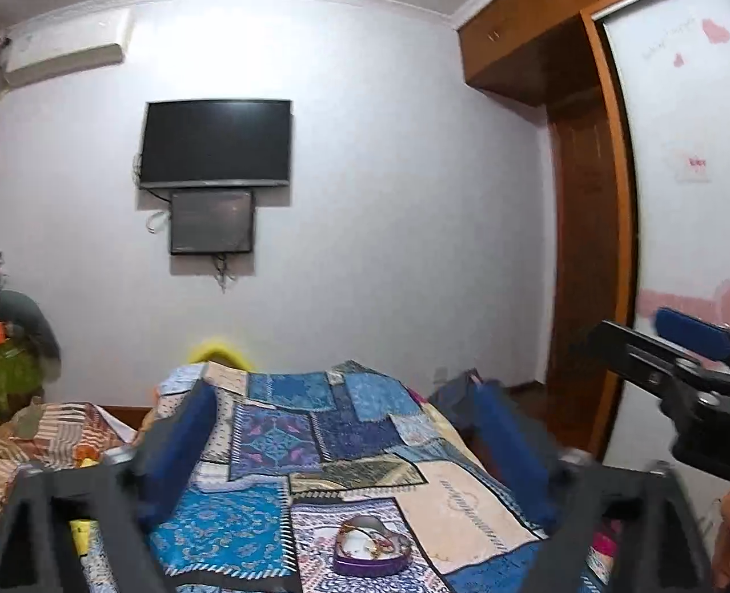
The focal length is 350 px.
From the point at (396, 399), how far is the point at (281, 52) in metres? Around 1.72 meters.
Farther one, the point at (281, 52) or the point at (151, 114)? The point at (281, 52).
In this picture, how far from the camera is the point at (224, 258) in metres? Around 1.53 meters.
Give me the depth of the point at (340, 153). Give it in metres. Around 1.64 meters.
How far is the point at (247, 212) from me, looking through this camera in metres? Around 1.47 meters.
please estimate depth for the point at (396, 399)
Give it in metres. Around 0.99 meters.
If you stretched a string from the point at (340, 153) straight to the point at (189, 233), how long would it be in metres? Around 0.82 meters.
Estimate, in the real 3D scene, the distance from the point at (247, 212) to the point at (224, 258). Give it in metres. Around 0.24 meters.
